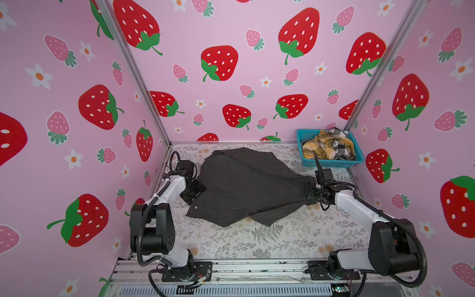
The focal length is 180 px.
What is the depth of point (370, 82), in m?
0.933
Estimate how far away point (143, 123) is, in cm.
99.2
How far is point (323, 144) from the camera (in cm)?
108.5
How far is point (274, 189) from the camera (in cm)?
99.6
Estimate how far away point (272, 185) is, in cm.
101.2
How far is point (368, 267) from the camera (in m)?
0.516
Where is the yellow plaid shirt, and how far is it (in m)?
(321, 146), 1.081 m
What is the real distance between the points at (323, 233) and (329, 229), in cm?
3.6
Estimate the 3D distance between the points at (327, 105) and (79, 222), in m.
1.250
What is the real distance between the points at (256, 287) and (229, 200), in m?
0.397
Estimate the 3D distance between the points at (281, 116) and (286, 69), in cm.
28.9
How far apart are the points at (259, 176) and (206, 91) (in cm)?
55.7
